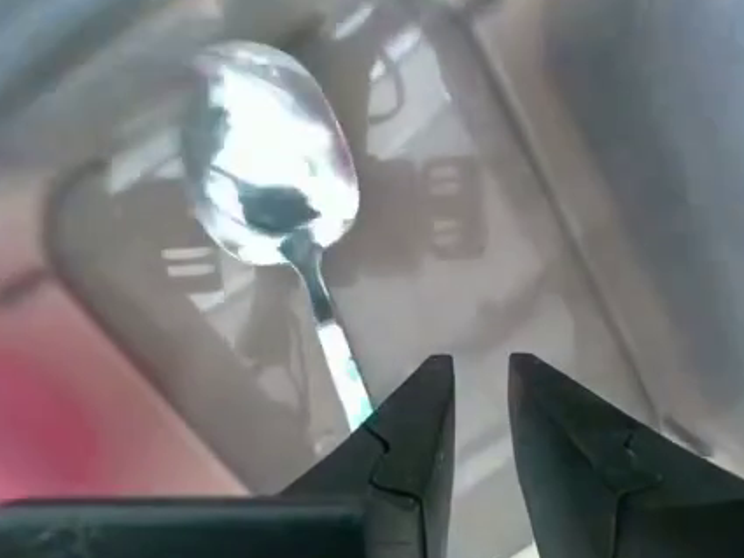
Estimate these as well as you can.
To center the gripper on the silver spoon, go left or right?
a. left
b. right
a
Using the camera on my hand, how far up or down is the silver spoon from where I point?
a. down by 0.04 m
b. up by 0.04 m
b
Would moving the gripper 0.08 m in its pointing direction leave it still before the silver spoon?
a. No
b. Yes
a
